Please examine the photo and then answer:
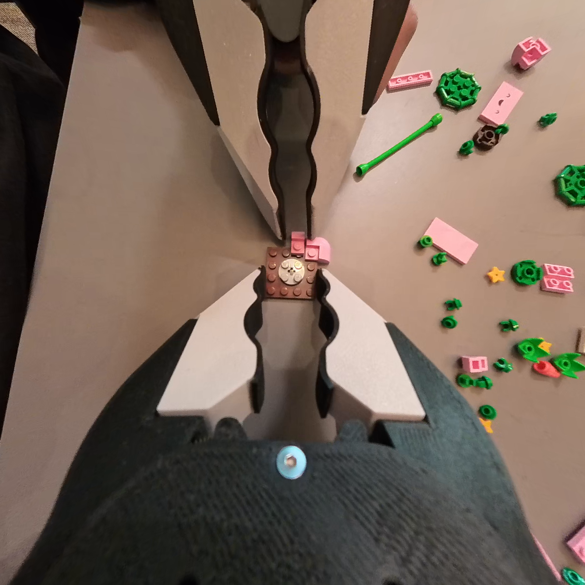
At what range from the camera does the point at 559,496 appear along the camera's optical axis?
0.462ft

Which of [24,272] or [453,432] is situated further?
[24,272]

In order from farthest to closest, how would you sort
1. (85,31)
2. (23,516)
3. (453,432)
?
(85,31) → (23,516) → (453,432)

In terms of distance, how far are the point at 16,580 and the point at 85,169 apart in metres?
0.203

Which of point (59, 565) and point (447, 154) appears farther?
point (447, 154)

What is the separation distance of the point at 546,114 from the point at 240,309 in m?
0.251

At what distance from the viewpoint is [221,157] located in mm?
167

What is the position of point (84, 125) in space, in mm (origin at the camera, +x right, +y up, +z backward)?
(-143, 115, -169)

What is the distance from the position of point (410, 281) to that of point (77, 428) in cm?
21.9

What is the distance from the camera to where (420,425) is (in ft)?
0.198

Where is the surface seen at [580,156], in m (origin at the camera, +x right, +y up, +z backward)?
(0.198, 0.094, -0.169)

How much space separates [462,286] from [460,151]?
0.093 m

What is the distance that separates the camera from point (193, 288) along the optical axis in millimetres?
155

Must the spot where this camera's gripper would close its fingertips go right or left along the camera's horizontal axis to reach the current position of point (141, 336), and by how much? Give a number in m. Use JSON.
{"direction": "left", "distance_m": 0.093}

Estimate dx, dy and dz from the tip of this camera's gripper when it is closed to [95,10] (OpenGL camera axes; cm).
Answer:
(-14.5, 19.4, -2.8)

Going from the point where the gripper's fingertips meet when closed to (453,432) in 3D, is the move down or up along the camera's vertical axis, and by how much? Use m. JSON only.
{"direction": "down", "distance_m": 0.048}

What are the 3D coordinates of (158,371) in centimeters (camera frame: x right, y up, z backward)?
(-4.0, -2.4, -7.3)

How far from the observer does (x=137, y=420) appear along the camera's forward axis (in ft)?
0.199

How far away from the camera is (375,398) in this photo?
6.6cm

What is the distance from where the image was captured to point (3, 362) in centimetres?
14.7

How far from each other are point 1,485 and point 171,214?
0.183 meters

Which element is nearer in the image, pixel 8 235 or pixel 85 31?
pixel 8 235

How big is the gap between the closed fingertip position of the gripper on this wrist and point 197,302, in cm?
6.3

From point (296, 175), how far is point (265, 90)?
58mm

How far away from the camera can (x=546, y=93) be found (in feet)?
0.575

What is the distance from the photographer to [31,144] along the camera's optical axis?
0.162 metres

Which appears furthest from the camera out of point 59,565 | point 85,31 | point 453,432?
point 85,31
